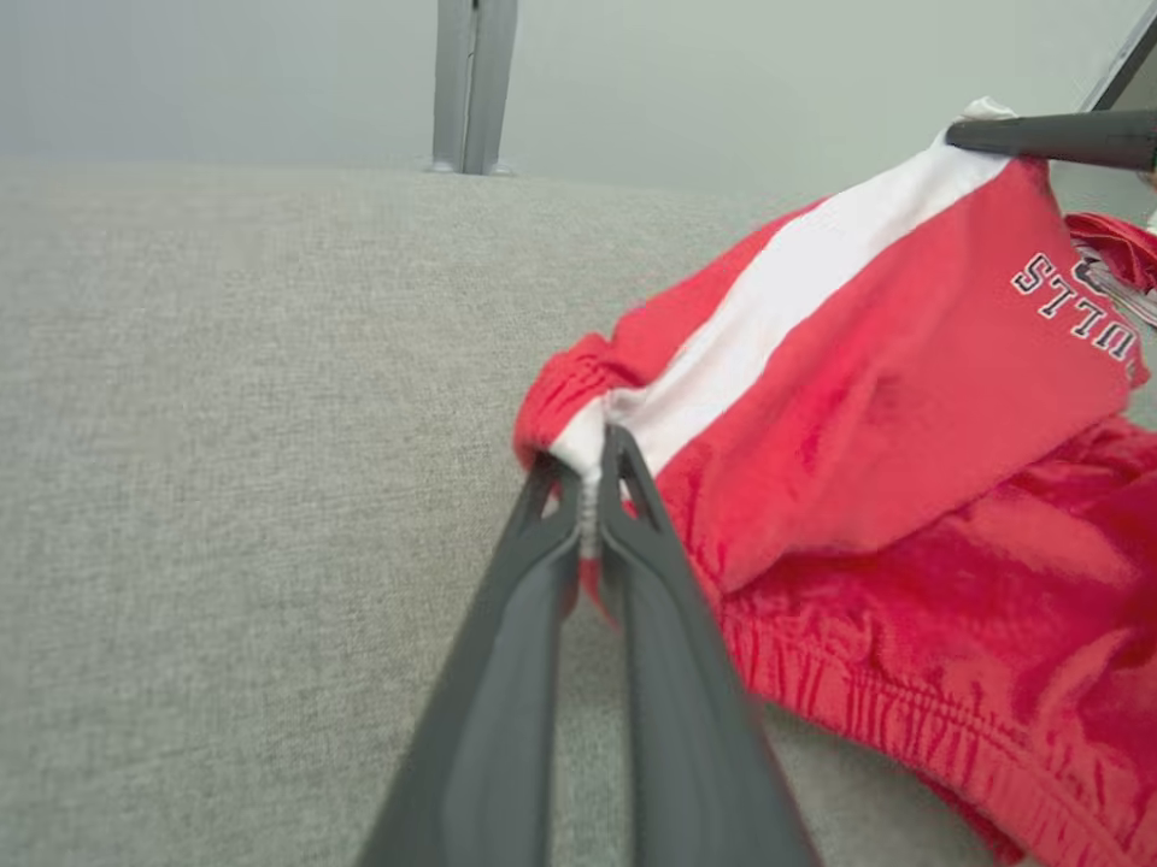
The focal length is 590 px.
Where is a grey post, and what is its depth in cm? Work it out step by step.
Location: (474, 86)
Opposite edges: (436, 84), (508, 88)
Size in the image = sqrt((508 - 436)^2 + (88 - 84)^2) = 72 px
True size ≈ 7.4 cm
Depth = focal length * true size / size in the image = 590 * 7.4 / 72 = 60.6 cm
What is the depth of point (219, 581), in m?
0.14
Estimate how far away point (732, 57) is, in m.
0.67
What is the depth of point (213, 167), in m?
0.29
